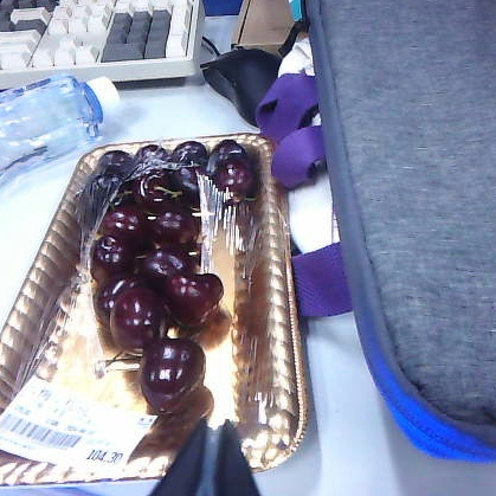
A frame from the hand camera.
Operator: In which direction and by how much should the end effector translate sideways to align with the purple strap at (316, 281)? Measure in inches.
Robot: I'd say 1.3 in right.
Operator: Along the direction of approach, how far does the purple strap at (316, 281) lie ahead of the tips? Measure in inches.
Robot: Looks like 5.8 in.
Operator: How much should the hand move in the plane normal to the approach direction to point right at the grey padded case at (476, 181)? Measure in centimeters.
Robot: It's 10.1 cm right and 3.4 cm down in the gripper's frame.
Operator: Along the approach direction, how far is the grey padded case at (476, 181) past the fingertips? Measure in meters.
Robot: Approx. 0.154 m.
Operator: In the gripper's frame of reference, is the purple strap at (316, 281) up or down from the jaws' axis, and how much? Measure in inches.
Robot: The gripper's vertical error to the purple strap at (316, 281), expressed in its own frame, is 3.4 in down.
